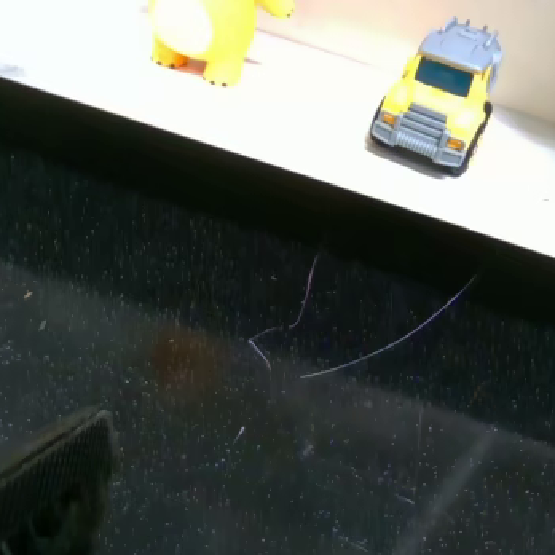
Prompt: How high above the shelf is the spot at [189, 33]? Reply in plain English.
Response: Its height is 1.1 inches.

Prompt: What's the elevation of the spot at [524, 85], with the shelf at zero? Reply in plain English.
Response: It's 0.8 inches up.

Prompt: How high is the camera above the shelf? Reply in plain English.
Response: It's 5.4 inches up.

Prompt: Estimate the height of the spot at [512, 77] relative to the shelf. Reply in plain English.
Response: It's 0.9 inches up.

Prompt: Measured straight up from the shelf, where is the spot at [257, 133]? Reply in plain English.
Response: It's 0.0 inches up.

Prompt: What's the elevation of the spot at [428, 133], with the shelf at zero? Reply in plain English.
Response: Its height is 0.8 inches.

